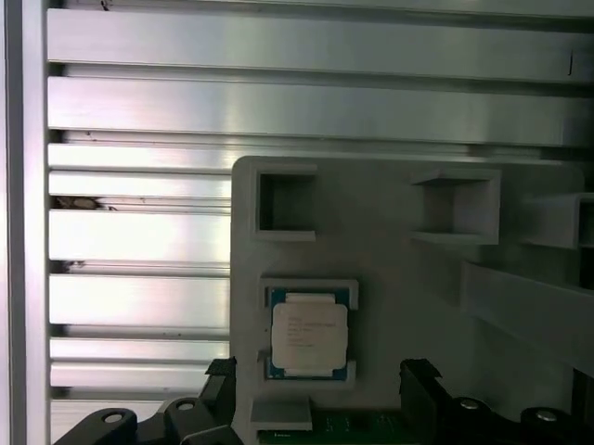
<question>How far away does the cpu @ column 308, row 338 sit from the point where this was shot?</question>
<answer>Roughly 20.9 centimetres.</answer>
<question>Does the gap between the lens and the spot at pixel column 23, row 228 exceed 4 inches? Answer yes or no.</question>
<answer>Yes.</answer>
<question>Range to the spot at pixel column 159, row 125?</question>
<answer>Roughly 22.2 centimetres.</answer>
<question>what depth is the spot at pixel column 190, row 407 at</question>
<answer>Roughly 9.9 centimetres.</answer>
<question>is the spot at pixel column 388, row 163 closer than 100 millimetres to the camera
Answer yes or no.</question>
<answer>No.</answer>
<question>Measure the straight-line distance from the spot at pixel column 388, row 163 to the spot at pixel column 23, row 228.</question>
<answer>Roughly 22.5 centimetres.</answer>
